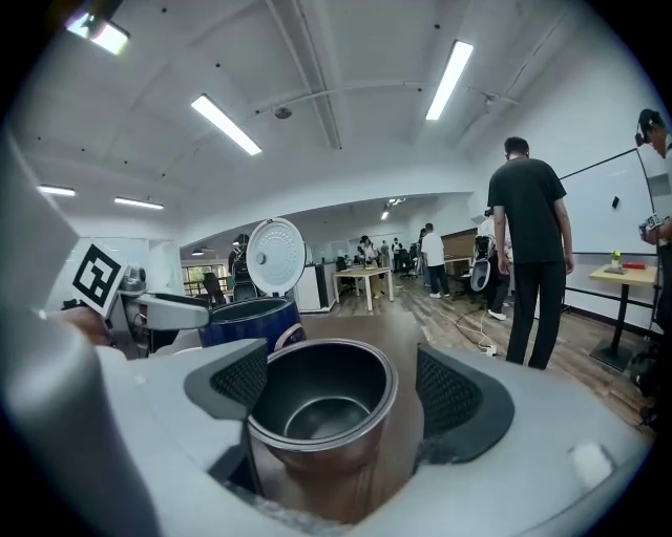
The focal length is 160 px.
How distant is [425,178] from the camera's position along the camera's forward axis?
8.651 feet

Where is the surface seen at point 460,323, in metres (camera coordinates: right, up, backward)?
(1.642, -0.790, -1.770)

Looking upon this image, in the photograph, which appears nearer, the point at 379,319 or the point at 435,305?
the point at 379,319

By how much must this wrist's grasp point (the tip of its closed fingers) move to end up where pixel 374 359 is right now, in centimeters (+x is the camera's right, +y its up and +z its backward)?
(6.6, -10.4, -13.3)

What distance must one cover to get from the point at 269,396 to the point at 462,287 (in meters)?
4.014

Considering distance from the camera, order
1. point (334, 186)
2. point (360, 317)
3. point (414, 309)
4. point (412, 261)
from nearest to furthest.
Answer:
point (360, 317)
point (414, 309)
point (334, 186)
point (412, 261)

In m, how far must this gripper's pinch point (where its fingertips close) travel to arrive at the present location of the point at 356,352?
0.204

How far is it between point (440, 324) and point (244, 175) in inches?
190.24

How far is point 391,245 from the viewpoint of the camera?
509.4cm

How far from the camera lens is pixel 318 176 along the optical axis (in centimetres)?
297.0

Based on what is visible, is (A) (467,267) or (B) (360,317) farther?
(A) (467,267)

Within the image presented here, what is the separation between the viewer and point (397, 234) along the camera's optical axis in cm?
502.7

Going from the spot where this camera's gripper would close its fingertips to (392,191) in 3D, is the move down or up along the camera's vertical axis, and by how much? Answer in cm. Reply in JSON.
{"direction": "up", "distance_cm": 146.8}

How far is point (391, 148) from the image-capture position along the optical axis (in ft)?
8.806

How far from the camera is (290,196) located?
3089mm

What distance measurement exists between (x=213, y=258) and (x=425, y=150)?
21.685 feet

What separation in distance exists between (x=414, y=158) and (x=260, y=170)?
3.303m

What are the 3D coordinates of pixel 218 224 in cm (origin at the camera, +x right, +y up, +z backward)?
(-305.0, 103.0, -338.9)

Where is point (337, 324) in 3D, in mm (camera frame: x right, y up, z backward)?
(-8, -274, -707)

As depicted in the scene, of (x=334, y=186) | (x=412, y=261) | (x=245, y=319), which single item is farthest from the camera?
(x=412, y=261)

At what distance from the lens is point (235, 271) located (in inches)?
75.46

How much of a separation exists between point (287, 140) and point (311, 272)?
266.6cm

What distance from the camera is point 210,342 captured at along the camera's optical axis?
272 millimetres

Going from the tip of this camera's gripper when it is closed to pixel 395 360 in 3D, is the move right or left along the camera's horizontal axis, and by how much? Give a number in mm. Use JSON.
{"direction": "right", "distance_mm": 165}

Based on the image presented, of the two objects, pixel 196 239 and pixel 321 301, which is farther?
pixel 196 239

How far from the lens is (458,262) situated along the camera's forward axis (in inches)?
129.37

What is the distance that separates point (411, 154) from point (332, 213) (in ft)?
9.480
